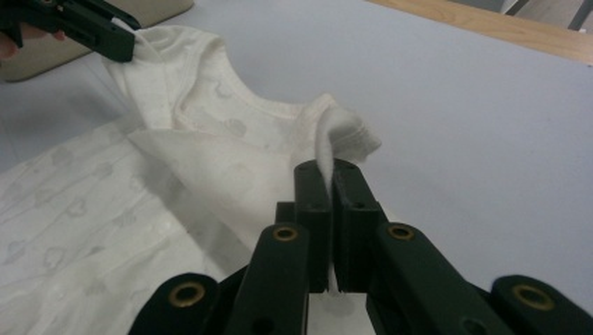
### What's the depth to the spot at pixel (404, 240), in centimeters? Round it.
Around 7 cm.

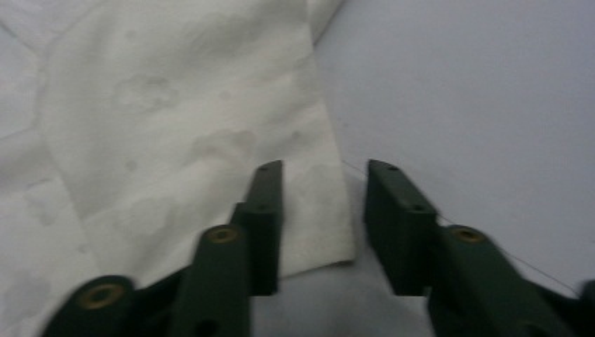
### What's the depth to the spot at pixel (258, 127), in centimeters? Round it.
Around 12 cm.

